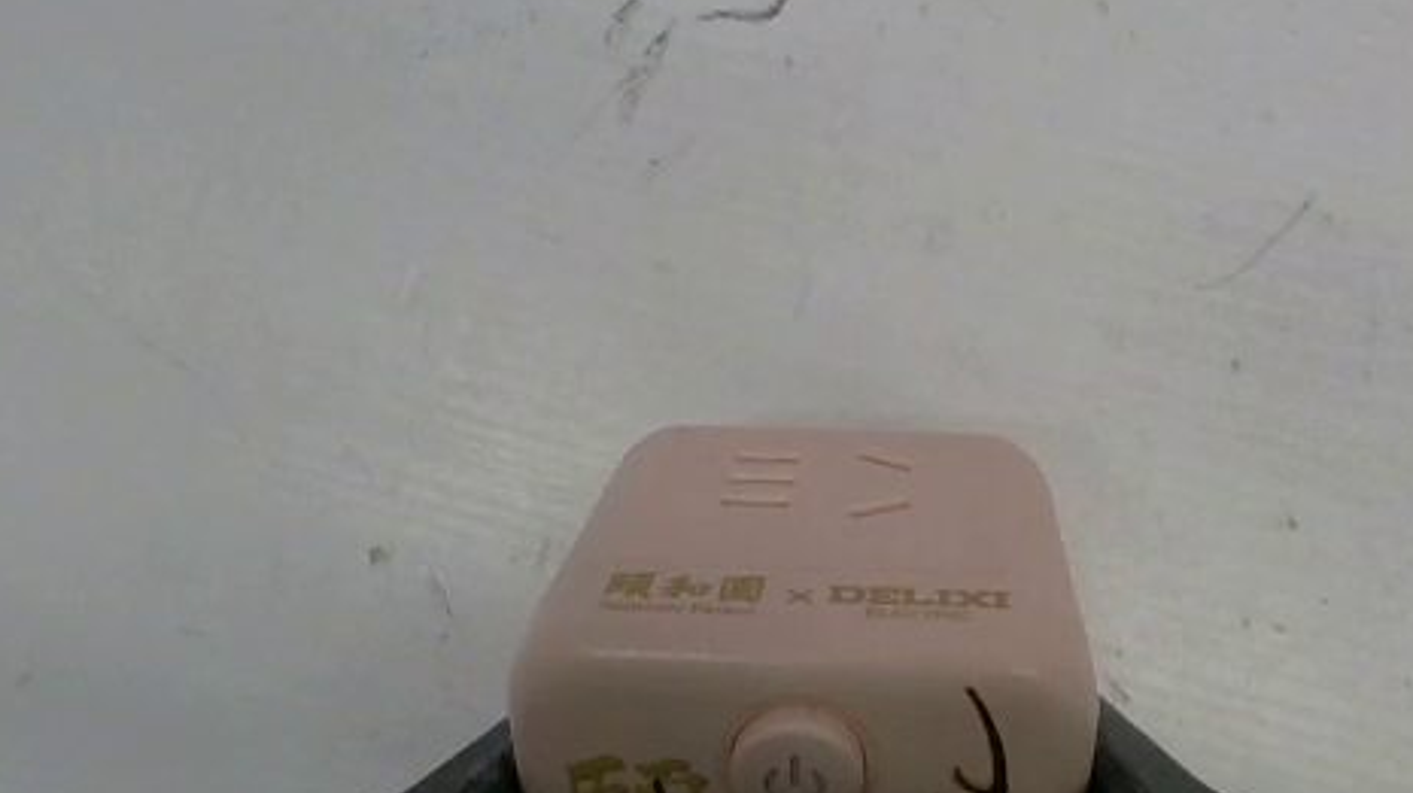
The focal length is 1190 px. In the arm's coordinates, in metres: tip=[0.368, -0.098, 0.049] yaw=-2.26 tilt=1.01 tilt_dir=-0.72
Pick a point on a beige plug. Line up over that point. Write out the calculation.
Beige plug: pixel (800, 691)
Spot straight below the gripper: (820, 721)
Gap right in the image ≈ -0.002 m
Gap up in the image ≈ 0.002 m
Image right, in the arm's axes = (cos(yaw), sin(yaw)) = (cos(-2.26), sin(-2.26)) = (-0.636, -0.772)
Image up, in the arm's axes = (-sin(yaw), cos(yaw)) = (0.772, -0.636)
Move = gap right * image right + gap up * image up = -0.002 * (-0.636, -0.772) + 0.002 * (0.772, -0.636) = (0.003, 0.000) m
Target = tip + move = (0.368, -0.098) + (0.003, 0.000) = (0.371, -0.098) m
Length of the move = sqrt(0.003^2 + 0.000^2) = 0.003 m
Lined up before moving (within 0.02 m)? 0.003 < 0.02, so yes
